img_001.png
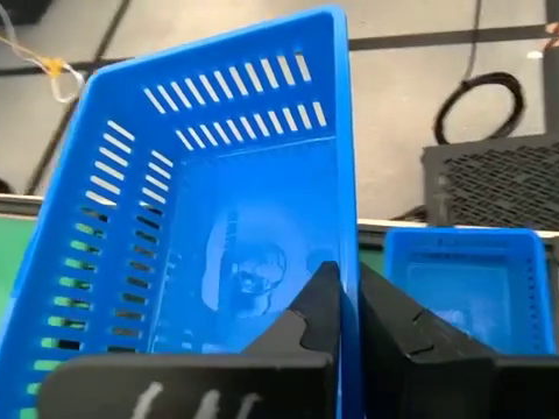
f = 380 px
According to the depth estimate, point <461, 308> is thirty-one centimetres from the camera.
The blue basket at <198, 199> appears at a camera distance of twenty-two centimetres.
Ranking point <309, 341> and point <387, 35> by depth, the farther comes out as point <387, 35>.
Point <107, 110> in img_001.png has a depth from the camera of nineteen centimetres.
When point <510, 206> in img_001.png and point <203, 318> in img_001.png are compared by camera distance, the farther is point <510, 206> in img_001.png.
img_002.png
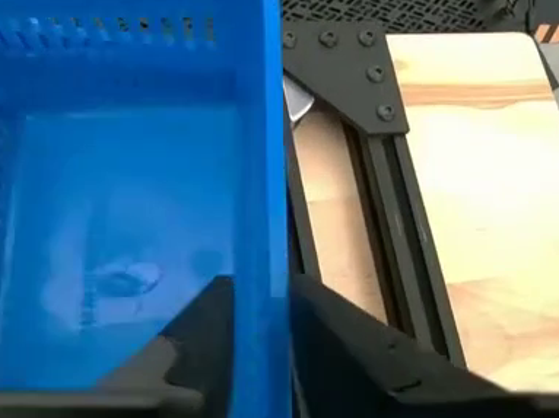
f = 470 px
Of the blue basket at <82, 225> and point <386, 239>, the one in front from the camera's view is the blue basket at <82, 225>.
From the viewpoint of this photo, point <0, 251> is seventeen centimetres away.
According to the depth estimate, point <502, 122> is twenty-seven centimetres from the camera.
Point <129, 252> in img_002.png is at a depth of eighteen centimetres.
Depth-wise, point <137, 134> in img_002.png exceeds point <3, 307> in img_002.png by three centimetres.
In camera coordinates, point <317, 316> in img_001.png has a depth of seven centimetres.
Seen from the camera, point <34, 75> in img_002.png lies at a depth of eighteen centimetres.
